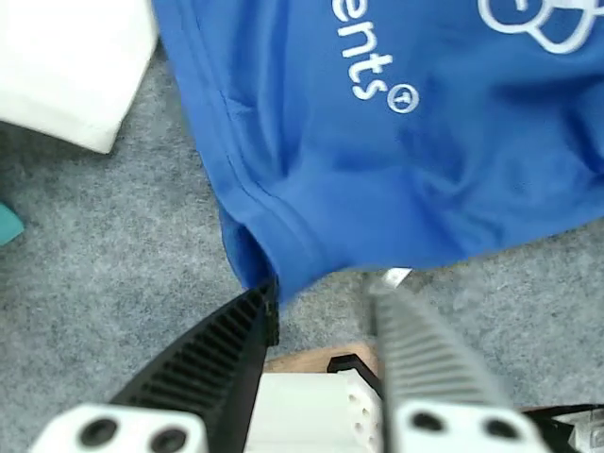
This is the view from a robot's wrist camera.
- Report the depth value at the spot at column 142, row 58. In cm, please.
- Depth: 18.0 centimetres.
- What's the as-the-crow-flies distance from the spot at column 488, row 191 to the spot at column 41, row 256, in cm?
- ~21.1 centimetres
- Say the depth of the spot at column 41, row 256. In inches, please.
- Close to 8.2 inches.
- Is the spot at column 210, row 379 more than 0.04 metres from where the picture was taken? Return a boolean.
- true
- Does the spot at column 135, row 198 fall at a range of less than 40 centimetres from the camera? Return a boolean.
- true
